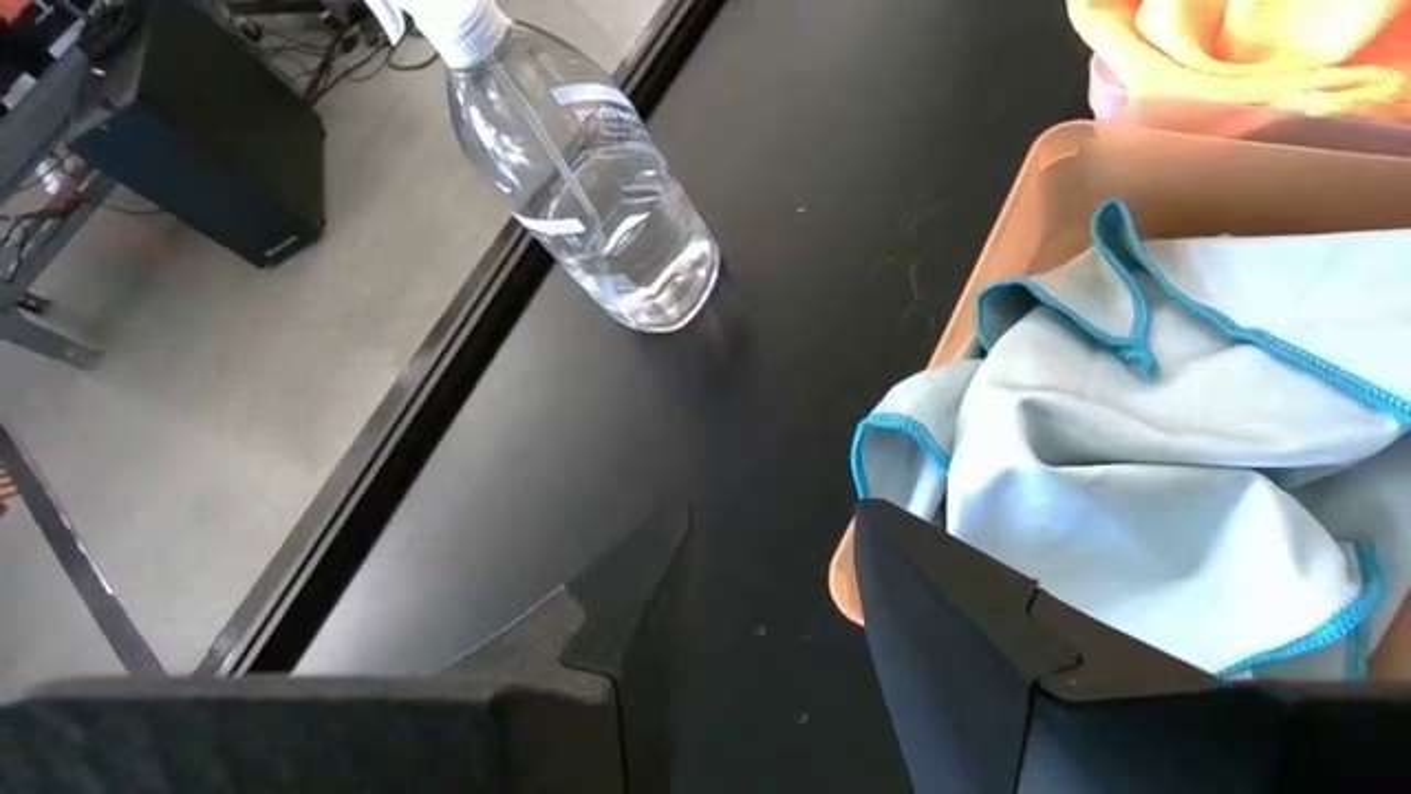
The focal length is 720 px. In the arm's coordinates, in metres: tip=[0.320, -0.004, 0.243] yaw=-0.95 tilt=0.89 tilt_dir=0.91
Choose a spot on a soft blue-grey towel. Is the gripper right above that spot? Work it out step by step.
Soft blue-grey towel: pixel (1167, 378)
Where the gripper would land: (918, 693)
Error right in the image ≈ 0.113 m
Error up in the image ≈ 0.103 m
Image right, in the arm's axes = (cos(yaw), sin(yaw)) = (cos(-0.95), sin(-0.95)) = (0.582, -0.813)
Image up, in the arm's axes = (-sin(yaw), cos(yaw)) = (0.813, 0.582)
Move = error right × image right + error up × image up = 0.113 × (0.582, -0.813) + 0.103 × (0.813, 0.582) = (0.150, -0.032) m
Target = tip + move = (0.320, -0.004) + (0.150, -0.032) = (0.470, -0.036) m
Distance to move = √(0.150² + (-0.032)²) = 0.153 m
Lined up (within 0.02 m)? 0.153 ≥ 0.02, so no
